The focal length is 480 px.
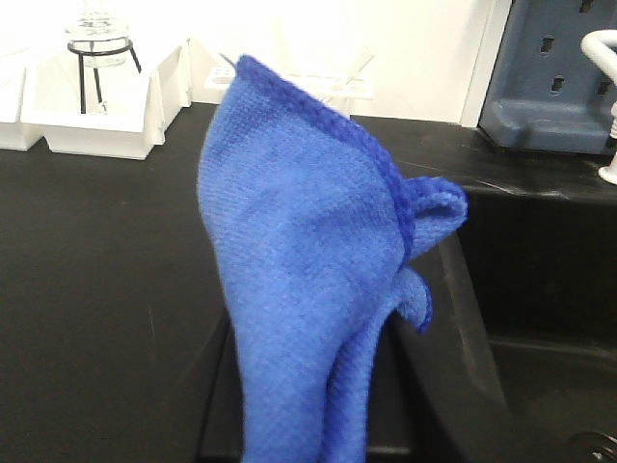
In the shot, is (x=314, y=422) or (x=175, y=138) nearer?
(x=314, y=422)

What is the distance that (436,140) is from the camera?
0.74 meters

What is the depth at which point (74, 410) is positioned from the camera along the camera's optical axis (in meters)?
0.34

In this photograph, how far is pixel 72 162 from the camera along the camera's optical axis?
62.7cm

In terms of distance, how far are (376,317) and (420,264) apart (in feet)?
1.35

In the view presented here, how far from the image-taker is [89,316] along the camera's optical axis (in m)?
0.41

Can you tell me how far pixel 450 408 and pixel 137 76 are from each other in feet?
2.25

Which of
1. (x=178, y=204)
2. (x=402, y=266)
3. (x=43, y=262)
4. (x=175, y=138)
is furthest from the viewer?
(x=175, y=138)

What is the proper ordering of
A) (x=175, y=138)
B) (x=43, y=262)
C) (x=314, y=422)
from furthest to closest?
(x=175, y=138), (x=43, y=262), (x=314, y=422)

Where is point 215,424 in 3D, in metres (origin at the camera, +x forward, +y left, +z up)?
(0.078, 0.015, -0.034)

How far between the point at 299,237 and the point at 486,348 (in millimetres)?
366

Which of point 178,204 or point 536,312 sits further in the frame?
point 536,312

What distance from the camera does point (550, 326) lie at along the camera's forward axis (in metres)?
0.74

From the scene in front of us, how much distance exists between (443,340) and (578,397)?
43.3 cm

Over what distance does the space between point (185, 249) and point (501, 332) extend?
53.0cm

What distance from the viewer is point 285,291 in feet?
0.30

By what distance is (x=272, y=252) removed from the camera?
96 millimetres

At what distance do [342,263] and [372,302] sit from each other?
10mm

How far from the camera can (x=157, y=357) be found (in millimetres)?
384

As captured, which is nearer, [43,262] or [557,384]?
[43,262]

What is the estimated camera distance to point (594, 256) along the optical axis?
66.7 cm

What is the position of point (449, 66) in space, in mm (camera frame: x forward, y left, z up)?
(752, -223, 233)

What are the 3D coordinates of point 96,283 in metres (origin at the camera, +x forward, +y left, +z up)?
(0.450, 0.197, -0.064)
